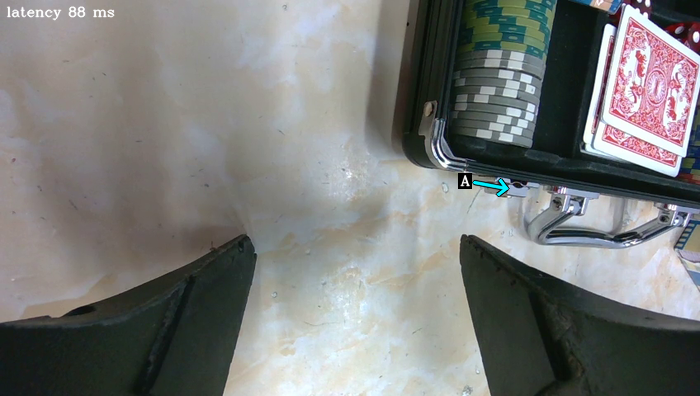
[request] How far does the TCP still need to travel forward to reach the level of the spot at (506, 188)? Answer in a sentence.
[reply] Along the tool axis, the spot at (506, 188) sits beyond the tool tip by 1.1 inches.
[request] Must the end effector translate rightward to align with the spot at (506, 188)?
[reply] yes
